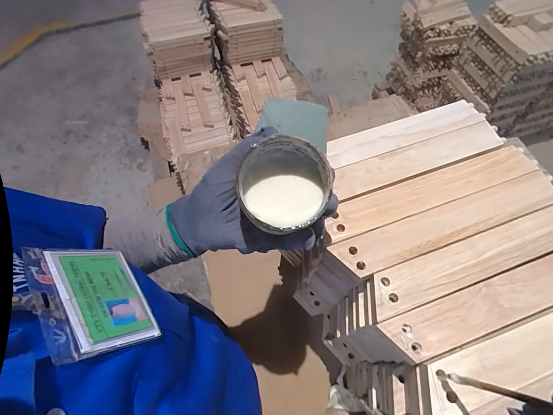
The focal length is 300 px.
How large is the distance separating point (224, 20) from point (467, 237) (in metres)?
1.65

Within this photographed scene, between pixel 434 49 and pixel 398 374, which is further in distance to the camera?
pixel 434 49

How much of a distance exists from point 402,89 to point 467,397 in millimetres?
1847

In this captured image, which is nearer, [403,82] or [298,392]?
[298,392]

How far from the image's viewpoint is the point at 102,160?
6.202ft

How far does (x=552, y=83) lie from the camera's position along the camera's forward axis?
51.51 inches

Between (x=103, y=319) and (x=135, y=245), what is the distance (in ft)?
0.39

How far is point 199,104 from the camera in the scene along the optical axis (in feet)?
5.23

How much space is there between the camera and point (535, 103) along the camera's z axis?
1.43m

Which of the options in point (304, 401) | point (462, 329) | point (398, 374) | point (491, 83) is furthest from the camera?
point (491, 83)

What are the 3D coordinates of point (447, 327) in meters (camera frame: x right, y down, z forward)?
(0.167, 0.118, 0.294)

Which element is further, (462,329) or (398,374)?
(398,374)

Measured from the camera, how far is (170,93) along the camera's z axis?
1605 mm

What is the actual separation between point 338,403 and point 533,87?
1.50 meters

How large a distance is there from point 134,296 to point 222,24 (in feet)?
5.38

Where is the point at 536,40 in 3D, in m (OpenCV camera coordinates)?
(1.036, -0.665, 1.196)

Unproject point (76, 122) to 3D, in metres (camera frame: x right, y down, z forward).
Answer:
(-1.420, -0.600, 2.126)

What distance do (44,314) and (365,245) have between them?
0.29m

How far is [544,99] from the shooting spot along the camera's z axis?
1420mm

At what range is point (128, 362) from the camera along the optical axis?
231 millimetres

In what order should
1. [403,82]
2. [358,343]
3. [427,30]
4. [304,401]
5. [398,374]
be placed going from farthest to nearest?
[403,82]
[427,30]
[304,401]
[358,343]
[398,374]

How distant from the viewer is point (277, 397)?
21.77 inches

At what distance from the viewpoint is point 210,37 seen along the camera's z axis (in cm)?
154.3
